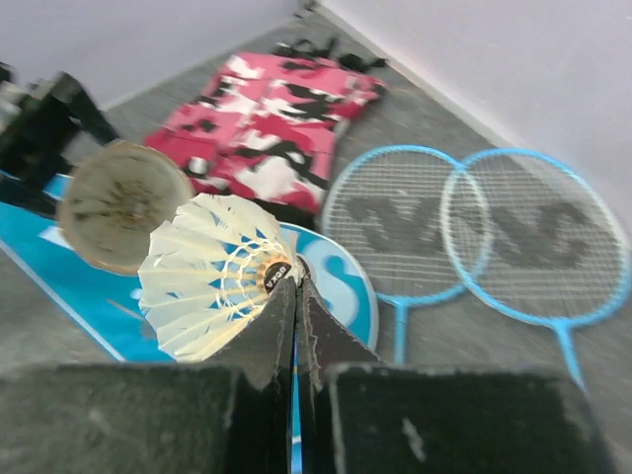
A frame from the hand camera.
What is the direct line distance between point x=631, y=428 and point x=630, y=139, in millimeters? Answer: approximately 286mm
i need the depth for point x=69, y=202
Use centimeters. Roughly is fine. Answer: approximately 20cm
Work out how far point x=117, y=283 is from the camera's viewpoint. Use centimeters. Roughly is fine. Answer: approximately 52cm
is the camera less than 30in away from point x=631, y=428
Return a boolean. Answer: true
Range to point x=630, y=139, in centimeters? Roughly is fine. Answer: approximately 46cm
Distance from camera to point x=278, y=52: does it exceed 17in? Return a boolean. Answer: true
